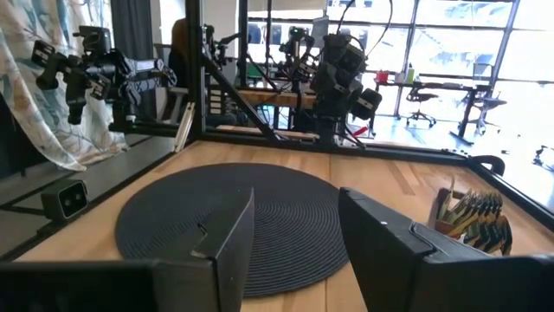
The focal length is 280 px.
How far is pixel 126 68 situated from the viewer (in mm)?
752

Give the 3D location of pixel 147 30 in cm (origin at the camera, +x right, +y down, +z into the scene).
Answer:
(-158.0, -152.0, 343.7)

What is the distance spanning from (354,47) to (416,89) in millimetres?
4588

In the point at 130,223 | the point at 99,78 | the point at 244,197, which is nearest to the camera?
the point at 244,197

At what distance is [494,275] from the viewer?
0.04 metres

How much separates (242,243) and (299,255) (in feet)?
0.98

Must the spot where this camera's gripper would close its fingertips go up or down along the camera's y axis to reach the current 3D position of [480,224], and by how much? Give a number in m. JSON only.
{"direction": "down", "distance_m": 0.064}

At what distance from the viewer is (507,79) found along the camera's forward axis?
417.3cm

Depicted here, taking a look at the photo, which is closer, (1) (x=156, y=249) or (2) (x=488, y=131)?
(1) (x=156, y=249)

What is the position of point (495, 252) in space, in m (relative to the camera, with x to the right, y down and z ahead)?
(0.220, 0.098, 0.278)

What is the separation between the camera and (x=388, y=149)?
0.75m

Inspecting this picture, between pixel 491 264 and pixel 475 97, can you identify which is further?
pixel 475 97

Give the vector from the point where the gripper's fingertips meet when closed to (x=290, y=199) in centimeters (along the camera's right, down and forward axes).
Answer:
(1.5, 6.2, 38.7)

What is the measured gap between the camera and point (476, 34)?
4.21 metres

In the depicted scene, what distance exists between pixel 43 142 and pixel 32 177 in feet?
1.08

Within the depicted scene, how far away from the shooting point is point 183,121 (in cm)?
73.6

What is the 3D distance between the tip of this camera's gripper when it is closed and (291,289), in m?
0.23

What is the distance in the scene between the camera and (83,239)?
1.202ft

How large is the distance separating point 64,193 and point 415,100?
16.401ft

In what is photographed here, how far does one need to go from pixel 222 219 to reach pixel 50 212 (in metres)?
0.42

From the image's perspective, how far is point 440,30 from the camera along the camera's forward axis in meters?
4.35

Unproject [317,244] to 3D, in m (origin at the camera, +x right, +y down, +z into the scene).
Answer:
(0.056, 0.123, 0.382)

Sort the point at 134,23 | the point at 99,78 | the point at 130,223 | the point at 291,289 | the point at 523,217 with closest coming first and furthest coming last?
the point at 291,289 → the point at 130,223 → the point at 523,217 → the point at 99,78 → the point at 134,23

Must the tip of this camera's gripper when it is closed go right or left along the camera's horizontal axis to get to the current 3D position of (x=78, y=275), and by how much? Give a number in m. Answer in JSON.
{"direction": "left", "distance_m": 0.034}

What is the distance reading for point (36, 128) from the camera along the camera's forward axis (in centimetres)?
231.3

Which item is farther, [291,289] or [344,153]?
[344,153]

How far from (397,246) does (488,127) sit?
5.32 meters
